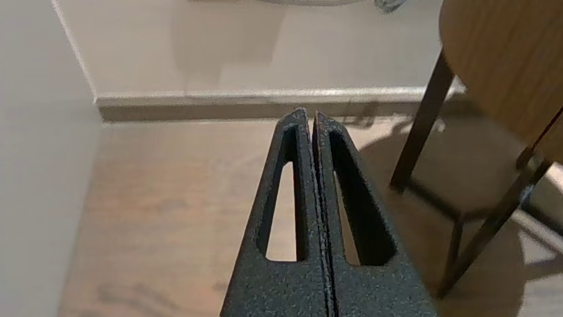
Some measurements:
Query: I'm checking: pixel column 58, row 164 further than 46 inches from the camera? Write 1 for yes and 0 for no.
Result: 0
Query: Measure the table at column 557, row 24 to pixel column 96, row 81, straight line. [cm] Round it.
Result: 74 centimetres or so.
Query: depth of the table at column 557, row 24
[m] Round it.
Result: Around 0.33 metres.
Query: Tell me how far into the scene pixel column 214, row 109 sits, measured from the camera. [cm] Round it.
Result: 89 centimetres, roughly.
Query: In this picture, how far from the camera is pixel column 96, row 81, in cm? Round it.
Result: 83 centimetres.
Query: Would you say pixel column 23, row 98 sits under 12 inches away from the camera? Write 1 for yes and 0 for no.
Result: 0
